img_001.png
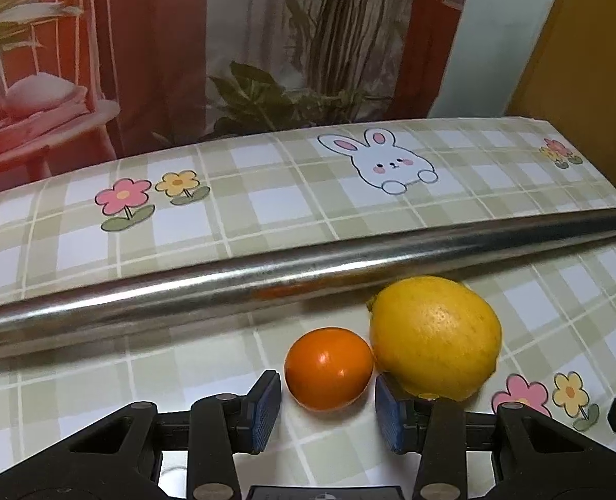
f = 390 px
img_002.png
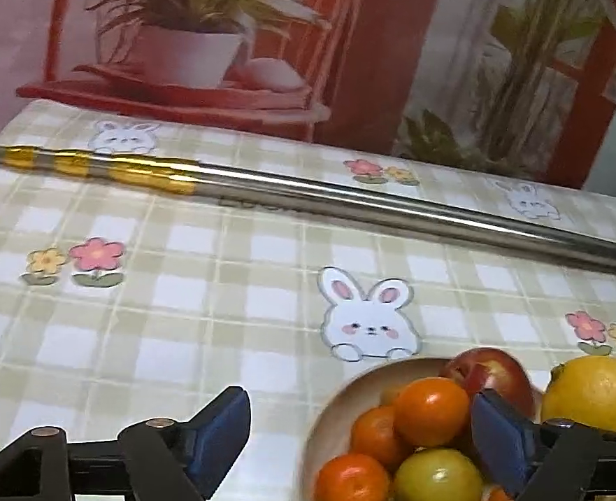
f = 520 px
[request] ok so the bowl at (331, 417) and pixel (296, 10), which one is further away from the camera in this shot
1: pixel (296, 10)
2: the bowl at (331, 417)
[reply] 1
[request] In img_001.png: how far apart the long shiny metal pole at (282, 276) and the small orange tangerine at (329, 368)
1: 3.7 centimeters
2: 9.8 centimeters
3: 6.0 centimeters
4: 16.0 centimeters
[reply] 3
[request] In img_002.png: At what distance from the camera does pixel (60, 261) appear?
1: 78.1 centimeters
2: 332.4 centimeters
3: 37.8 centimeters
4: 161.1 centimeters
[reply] 3
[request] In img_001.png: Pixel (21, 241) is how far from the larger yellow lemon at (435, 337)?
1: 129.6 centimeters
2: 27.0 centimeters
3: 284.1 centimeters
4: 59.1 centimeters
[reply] 2
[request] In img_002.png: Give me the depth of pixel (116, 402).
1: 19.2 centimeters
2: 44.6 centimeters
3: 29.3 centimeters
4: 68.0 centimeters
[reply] 3
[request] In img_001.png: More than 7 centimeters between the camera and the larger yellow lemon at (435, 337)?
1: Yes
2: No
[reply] 1
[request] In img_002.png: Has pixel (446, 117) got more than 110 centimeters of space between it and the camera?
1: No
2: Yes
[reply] 1
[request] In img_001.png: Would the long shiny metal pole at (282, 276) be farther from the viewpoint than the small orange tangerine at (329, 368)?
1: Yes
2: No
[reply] 1
